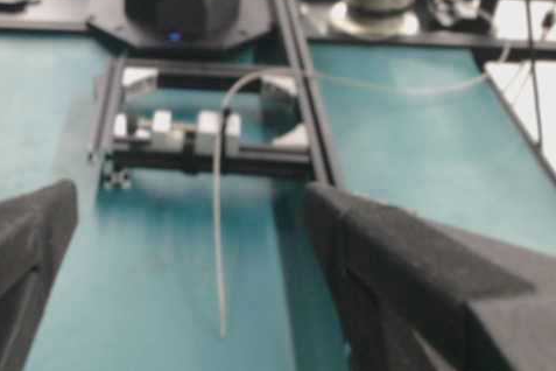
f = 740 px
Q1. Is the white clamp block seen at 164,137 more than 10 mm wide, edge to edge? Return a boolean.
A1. True

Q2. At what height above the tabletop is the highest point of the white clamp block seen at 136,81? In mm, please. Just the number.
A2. 27

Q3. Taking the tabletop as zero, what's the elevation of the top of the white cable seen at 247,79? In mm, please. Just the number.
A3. 49

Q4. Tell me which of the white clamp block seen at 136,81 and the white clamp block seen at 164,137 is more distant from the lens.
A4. white clamp block seen at 136,81

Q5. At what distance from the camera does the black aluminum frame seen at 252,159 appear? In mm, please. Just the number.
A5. 562

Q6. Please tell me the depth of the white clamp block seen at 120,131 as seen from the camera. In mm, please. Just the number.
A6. 576

